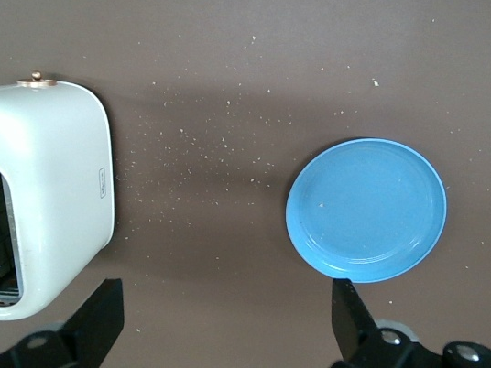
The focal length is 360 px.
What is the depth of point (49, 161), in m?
0.324
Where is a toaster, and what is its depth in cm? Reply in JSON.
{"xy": [35, 185], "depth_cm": 31.1}
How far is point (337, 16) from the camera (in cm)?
40.4
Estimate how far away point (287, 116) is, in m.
0.439
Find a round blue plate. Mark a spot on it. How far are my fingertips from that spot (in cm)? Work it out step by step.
Where the fingertips would meet: pixel (229, 286), depth ≈ 16.4 cm
Round blue plate: pixel (367, 202), depth ≈ 45.8 cm
Forward = object depth - fingertip depth = 45.8 - 16.4 = 29.4 cm
Right of the fingertips ≈ 16.1 cm
Down from the fingertips ≈ 0.3 cm
Distance = sqrt(forward^2 + right^2 + down^2) = sqrt(29.4^2 + 16.1^2 + 0.3^2) = 33.5 cm
